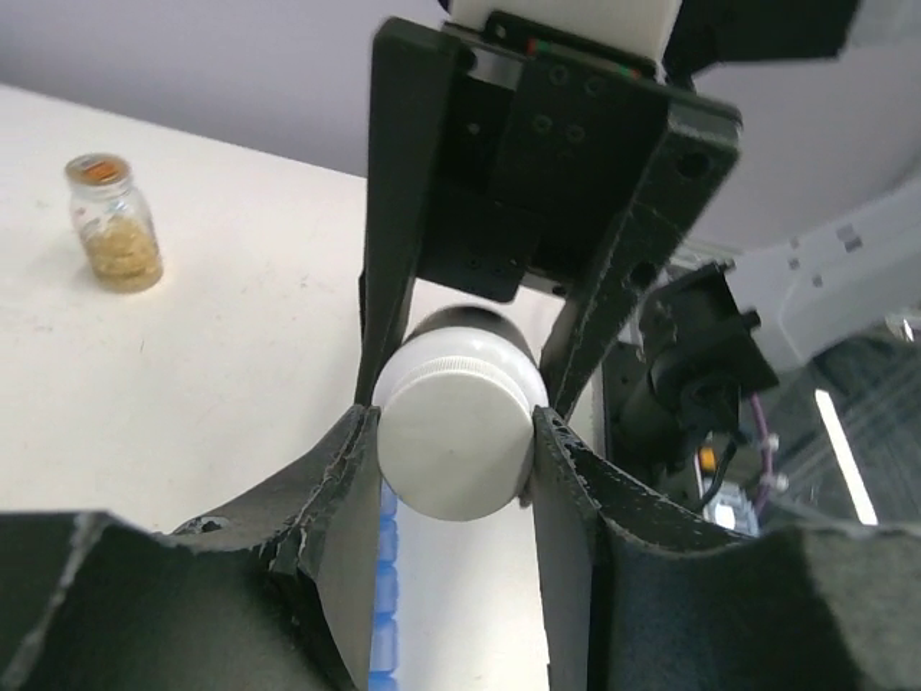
How long is the small amber jar @ (110, 212) in reality?
a: 10.2 centimeters b: 21.8 centimeters c: 4.8 centimeters
a

Guess how far the small amber jar @ (110, 212) is from the lens.
a: 8.8 centimeters b: 18.6 centimeters c: 39.3 centimeters d: 83.1 centimeters
c

